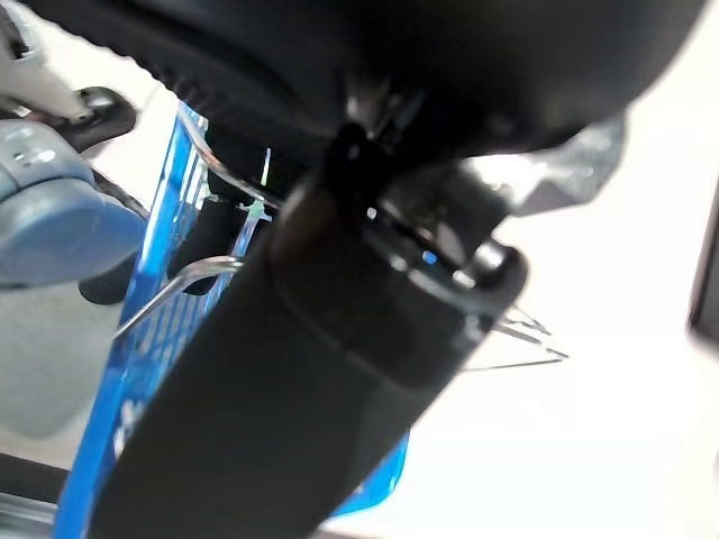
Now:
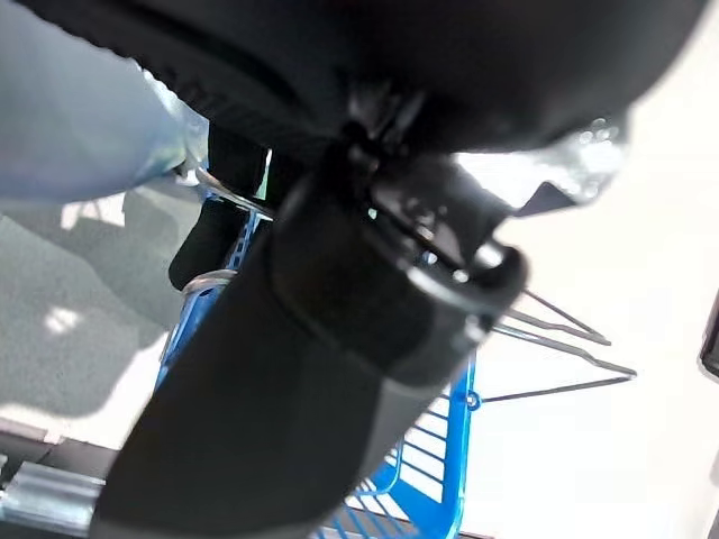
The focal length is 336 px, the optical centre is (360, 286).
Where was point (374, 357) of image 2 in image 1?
on the gripper
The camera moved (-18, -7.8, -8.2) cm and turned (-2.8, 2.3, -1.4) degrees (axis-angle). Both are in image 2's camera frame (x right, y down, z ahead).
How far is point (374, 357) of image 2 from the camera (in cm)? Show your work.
Match in image 1: it moves with the camera, so can't triangulate
Depth ≈ 5.1 cm
